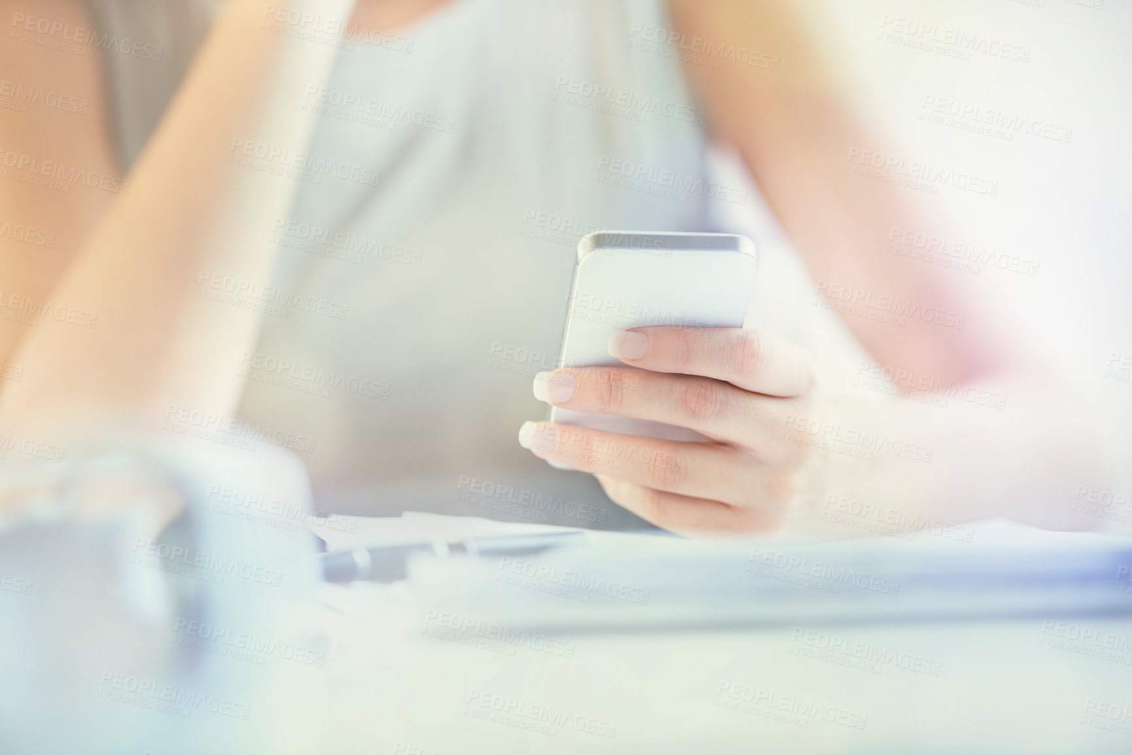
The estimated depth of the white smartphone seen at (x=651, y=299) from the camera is 26.2 centimetres.
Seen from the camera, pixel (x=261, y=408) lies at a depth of 28.6 centimetres.
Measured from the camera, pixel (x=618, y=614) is 29.7 centimetres away.
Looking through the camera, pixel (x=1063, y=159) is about 34.1 centimetres away.
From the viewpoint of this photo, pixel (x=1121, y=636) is 32.8 centimetres away.
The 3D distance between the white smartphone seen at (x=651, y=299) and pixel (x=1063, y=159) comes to 21.5 centimetres.
